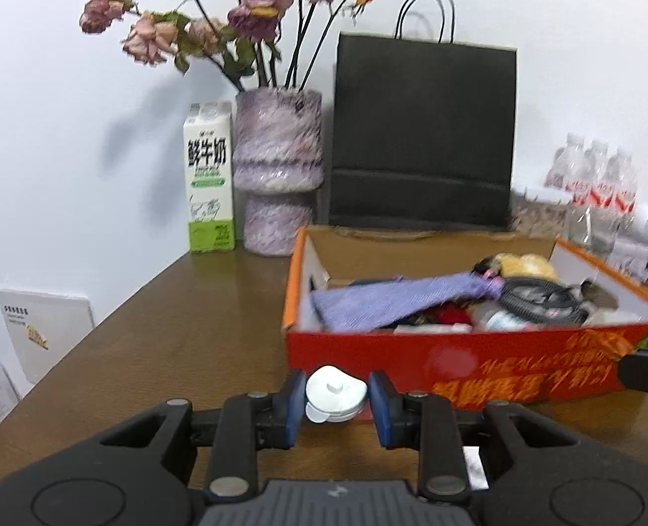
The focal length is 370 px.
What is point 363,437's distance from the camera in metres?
0.21

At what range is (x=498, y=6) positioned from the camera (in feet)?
1.58

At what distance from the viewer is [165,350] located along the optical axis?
307 mm

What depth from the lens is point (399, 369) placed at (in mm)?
205

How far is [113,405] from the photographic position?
0.23 m

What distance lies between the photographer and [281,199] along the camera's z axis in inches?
20.76

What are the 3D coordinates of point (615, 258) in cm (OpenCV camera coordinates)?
(47.5, -1.6, 46.9)

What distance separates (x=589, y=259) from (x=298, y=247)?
1.085 feet

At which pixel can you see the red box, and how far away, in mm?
(466, 360), 204 mm

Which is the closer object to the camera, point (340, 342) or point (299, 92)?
point (340, 342)

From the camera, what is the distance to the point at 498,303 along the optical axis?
0.28 metres

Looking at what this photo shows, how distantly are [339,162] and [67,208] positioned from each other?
63.8cm

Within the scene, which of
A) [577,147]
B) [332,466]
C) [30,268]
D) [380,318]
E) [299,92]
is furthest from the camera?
[30,268]

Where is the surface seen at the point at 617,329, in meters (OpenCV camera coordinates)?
(0.211, 0.045, 0.202)

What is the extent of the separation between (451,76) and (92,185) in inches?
28.09

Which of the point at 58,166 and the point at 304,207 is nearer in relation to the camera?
the point at 304,207

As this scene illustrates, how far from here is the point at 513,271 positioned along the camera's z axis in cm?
35.0

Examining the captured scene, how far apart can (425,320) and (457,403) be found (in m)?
0.07

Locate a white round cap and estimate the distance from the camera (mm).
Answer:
(335,394), 137 mm
